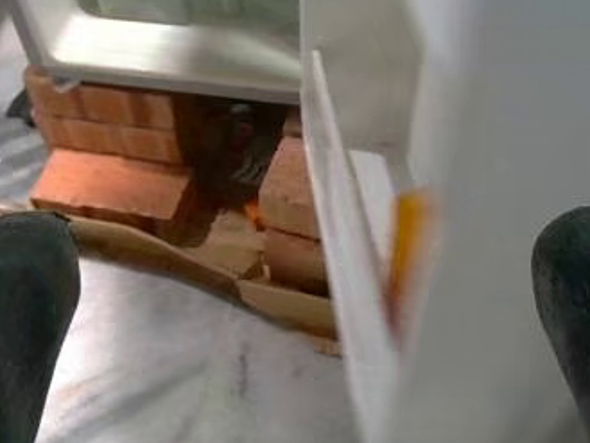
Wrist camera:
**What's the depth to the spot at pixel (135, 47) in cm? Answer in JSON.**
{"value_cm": 85.5}

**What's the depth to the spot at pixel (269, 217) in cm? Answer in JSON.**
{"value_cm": 81.7}

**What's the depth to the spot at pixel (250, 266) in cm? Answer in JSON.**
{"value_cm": 93.3}

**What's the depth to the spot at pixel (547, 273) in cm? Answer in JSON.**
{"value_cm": 9.9}

